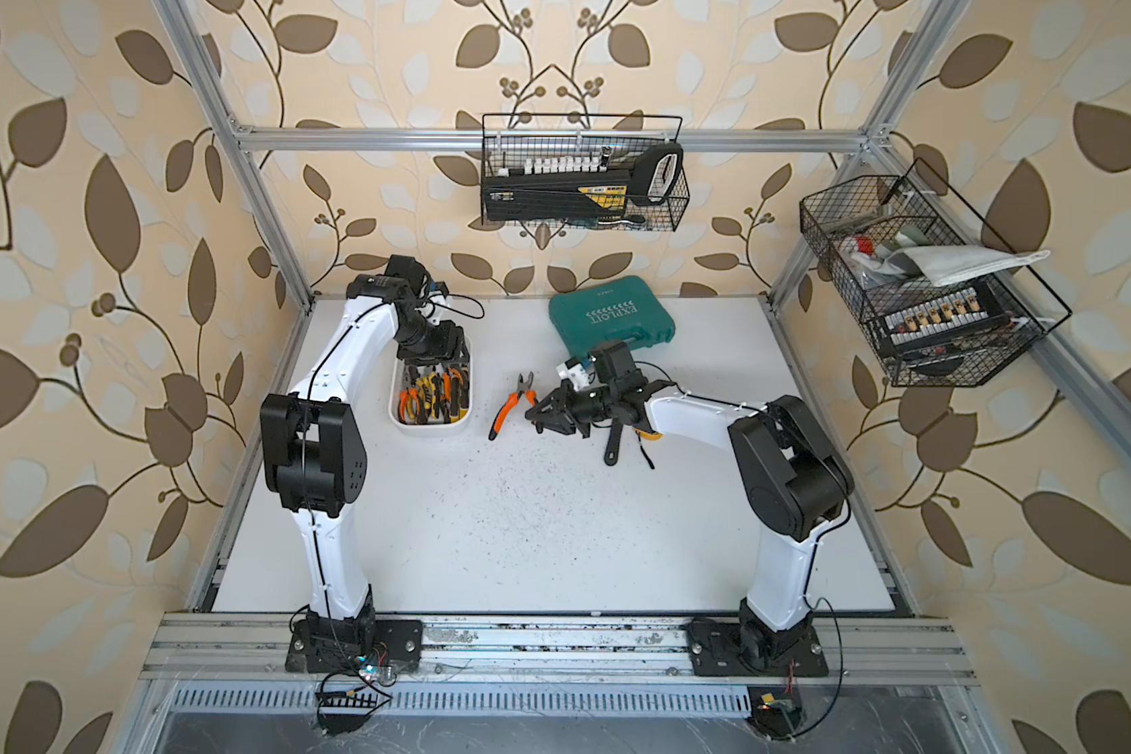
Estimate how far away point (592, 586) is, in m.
0.822
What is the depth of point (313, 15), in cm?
80.5
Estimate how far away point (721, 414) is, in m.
0.590
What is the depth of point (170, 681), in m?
0.730
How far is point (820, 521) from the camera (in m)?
0.548
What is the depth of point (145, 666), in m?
0.747
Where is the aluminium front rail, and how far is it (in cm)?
(181, 648), 76.6 cm
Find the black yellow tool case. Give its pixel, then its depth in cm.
(510, 197), 84.6 cm
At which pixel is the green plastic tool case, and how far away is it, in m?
(622, 313), 1.133 m
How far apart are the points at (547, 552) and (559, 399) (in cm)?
26.4
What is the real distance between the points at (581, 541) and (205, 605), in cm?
63.2
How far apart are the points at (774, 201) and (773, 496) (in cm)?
76.4
